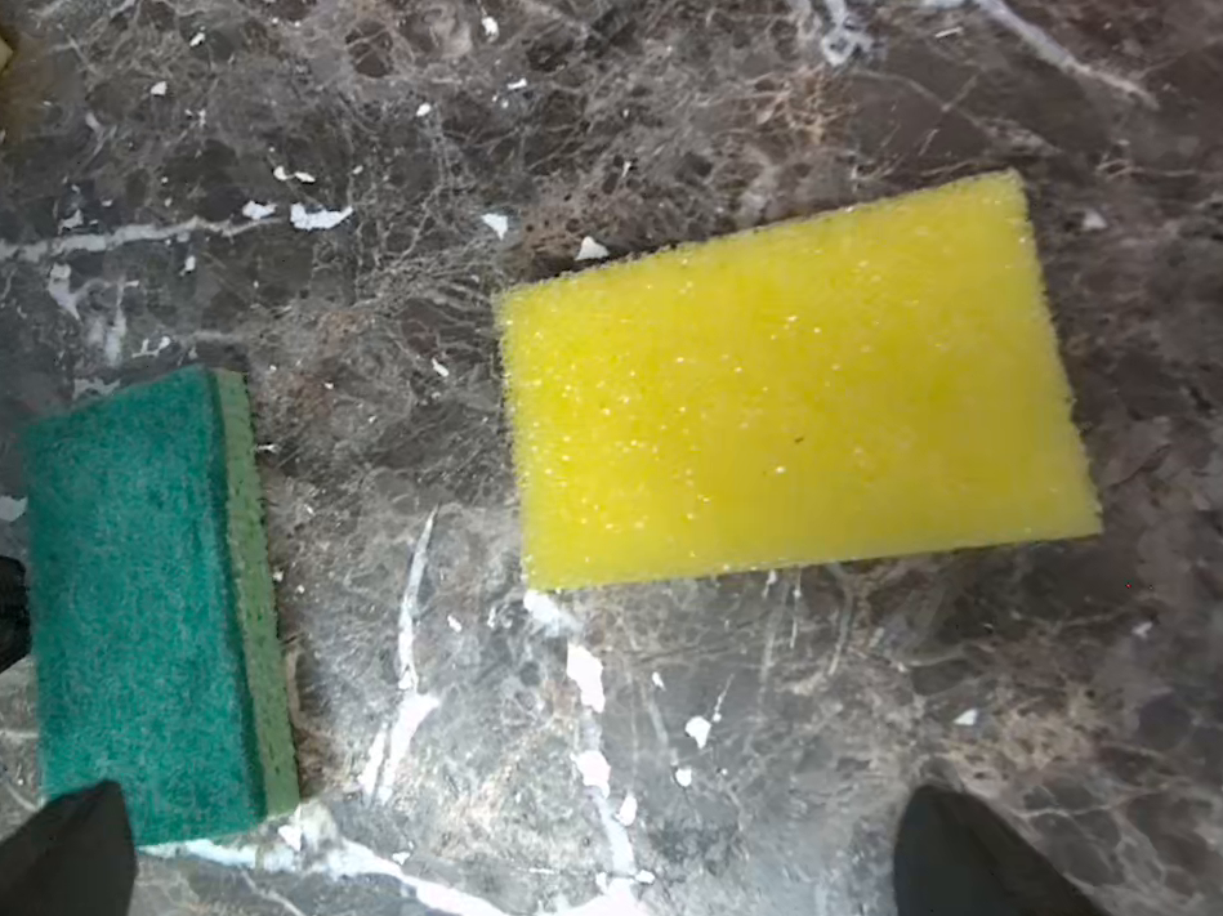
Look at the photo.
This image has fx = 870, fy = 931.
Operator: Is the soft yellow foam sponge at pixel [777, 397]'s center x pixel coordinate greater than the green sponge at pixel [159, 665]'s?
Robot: yes
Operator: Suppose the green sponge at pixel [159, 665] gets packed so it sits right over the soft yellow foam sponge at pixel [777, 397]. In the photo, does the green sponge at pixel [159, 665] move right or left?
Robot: right
